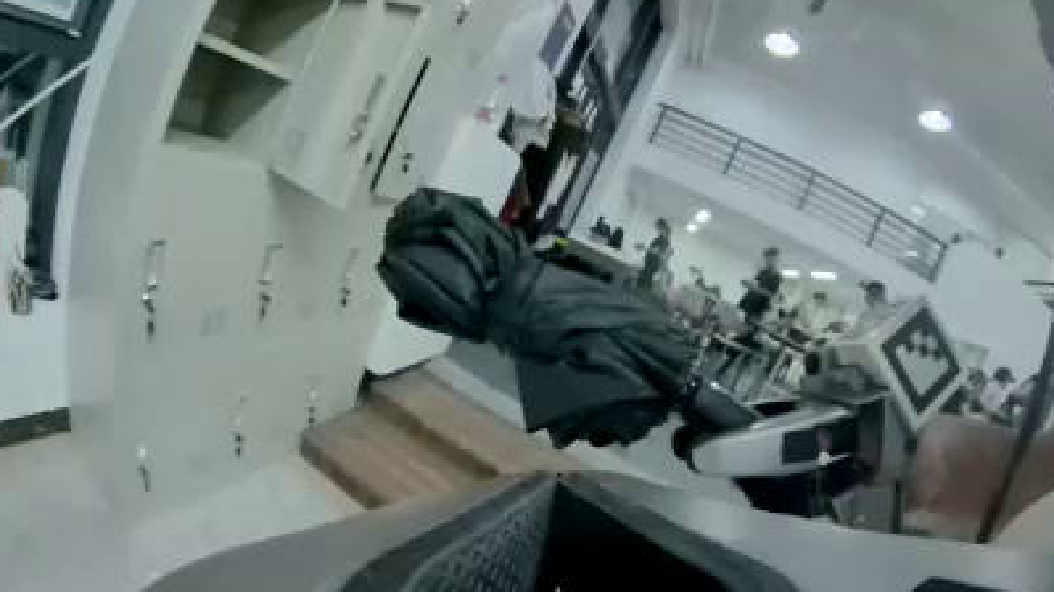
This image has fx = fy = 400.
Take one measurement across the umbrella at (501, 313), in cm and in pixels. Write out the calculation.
Actual size ≈ 20.6 cm
Edge pixels: (383, 247), (673, 410)
Size in pixels = √((673 − 383)² + (410 − 247)²) = 333 px
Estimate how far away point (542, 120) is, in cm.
207.6
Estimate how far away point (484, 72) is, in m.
1.283
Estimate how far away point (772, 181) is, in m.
5.640
